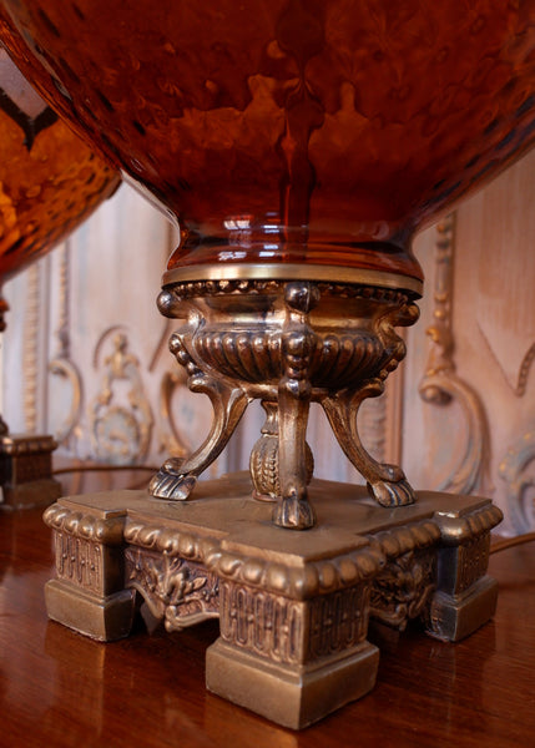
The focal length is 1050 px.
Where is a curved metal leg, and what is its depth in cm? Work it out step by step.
Pixel: (296, 409)
Endpoints: (293, 529), (298, 284)
Apparent size = √((298 − 293)² + (529 − 284)²) = 245 px
Real size ≈ 10.4 cm
Distance = focal length × real size ÷ apparent size = 1050 × 10.4 ÷ 245 = 44.6 cm
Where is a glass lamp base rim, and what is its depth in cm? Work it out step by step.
Pixel: (294, 276)
Endpoints: (167, 271), (422, 283)
Apparent size = √((422 − 167)² + (283 − 271)²) = 255 px
Real size ≈ 11.0 cm
Distance = focal length × real size ÷ apparent size = 1050 × 11.0 ÷ 255 = 45.3 cm
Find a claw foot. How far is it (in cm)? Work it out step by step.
Pixel: (392, 493)
Endpoints: (368, 489), (415, 498)
Apparent size = √((415 − 368)² + (498 − 489)²) = 48 px
Real size ≈ 2.3 cm
Distance = focal length × real size ÷ apparent size = 1050 × 2.3 ÷ 48 = 50.3 cm
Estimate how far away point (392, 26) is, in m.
0.391
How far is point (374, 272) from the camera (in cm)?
45.8
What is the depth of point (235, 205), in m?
0.457
